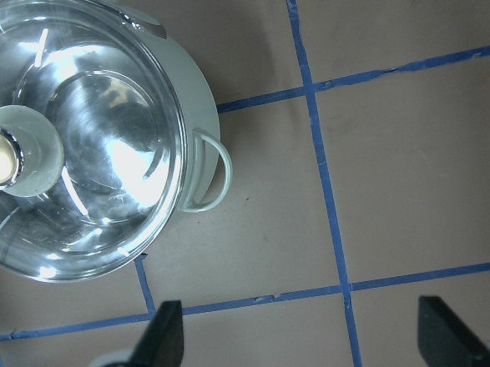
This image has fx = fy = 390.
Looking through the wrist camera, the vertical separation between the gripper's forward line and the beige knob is 5.8 cm up.
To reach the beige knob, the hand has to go left.
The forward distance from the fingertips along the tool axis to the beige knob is 10.6 cm.
